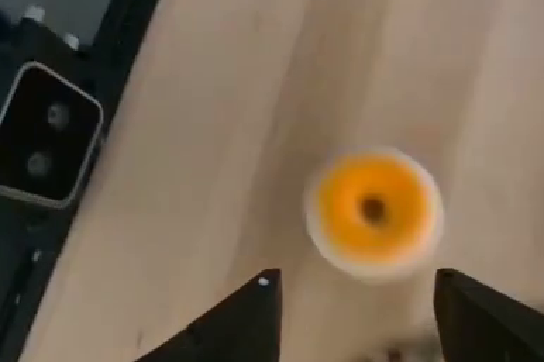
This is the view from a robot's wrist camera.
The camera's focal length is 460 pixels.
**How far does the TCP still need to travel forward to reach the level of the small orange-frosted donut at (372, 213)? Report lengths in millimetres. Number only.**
53

